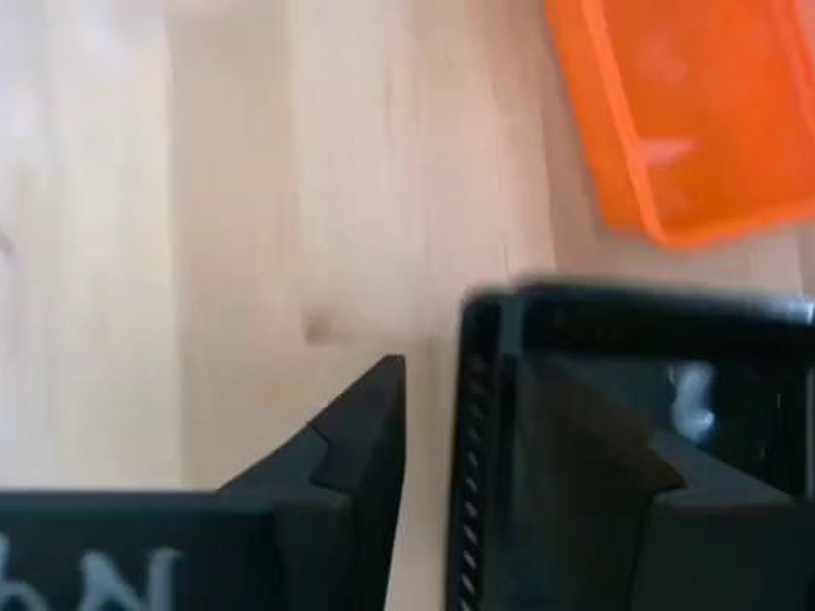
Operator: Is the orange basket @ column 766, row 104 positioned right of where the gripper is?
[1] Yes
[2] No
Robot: 1
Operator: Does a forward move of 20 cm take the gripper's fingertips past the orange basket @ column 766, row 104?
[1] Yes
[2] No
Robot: 1
